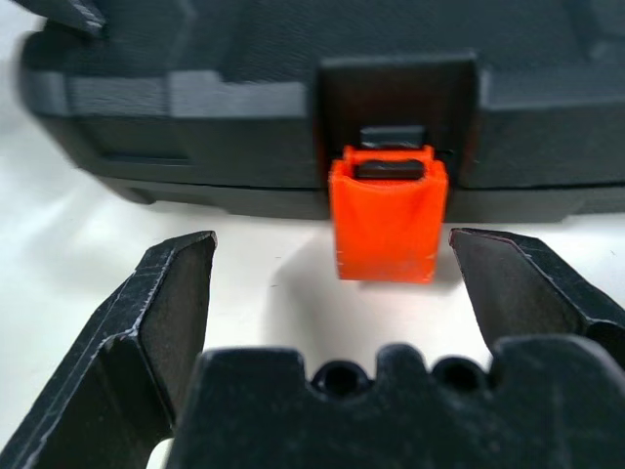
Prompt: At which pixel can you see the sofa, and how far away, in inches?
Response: I can't see the sofa here.

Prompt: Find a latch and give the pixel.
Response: [388, 225]

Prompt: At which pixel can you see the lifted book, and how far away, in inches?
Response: I can't find the lifted book in this picture.

